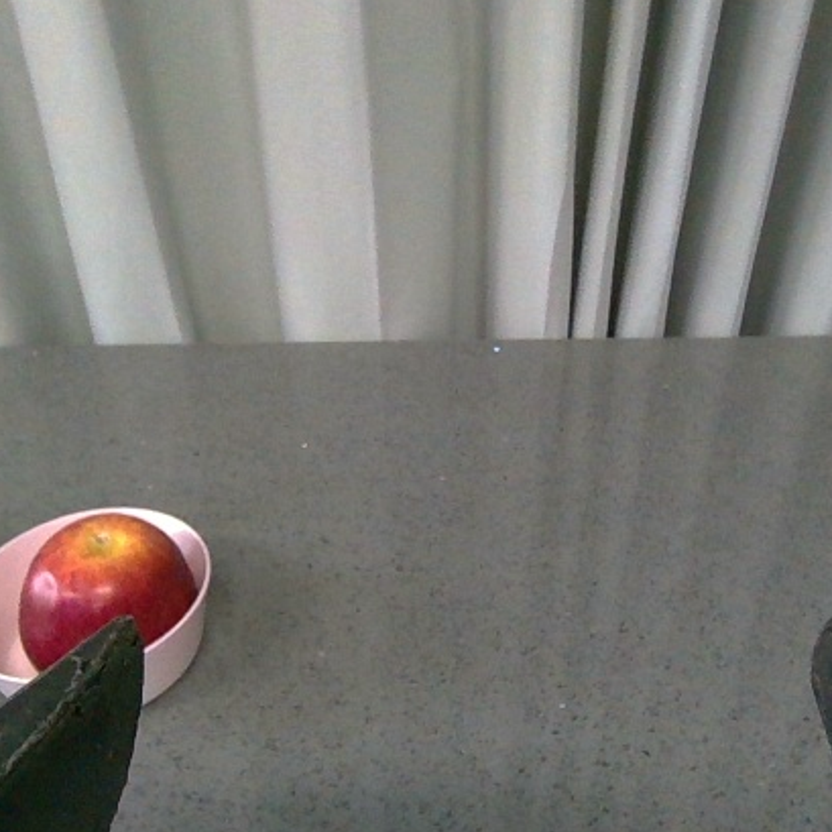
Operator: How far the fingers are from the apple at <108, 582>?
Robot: About 296 mm straight-line.
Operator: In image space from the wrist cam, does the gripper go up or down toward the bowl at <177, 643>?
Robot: In the picture, down.
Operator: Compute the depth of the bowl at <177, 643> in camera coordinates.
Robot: I'd say 377 mm.
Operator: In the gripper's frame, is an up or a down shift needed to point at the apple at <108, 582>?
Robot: Move down.
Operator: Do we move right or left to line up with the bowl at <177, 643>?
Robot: I'd say left.
